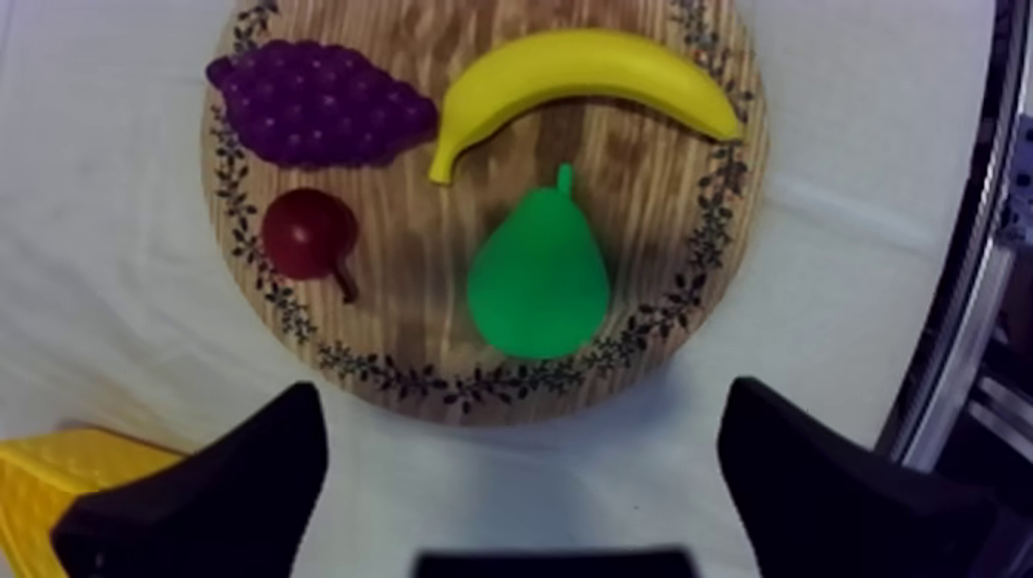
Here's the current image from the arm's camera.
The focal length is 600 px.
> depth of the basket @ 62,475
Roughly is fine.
30 cm
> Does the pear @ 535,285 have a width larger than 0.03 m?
yep
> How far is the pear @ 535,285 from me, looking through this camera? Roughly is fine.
28 cm
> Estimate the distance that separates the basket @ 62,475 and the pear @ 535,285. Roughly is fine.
34 cm
